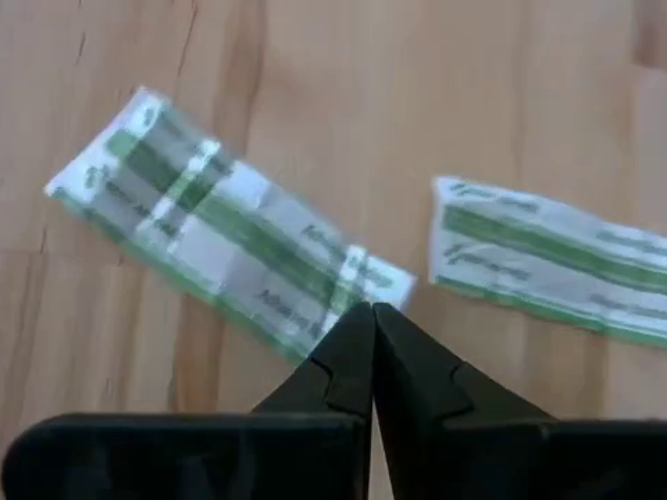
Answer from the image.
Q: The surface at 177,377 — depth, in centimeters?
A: 10.3 cm.
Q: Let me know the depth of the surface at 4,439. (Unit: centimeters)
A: 9.4 cm.
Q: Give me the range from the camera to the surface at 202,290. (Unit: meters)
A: 0.107 m.
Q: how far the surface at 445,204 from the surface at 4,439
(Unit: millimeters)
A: 120 mm.
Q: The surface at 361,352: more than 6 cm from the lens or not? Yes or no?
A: Yes.
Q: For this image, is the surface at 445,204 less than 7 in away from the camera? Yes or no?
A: Yes.
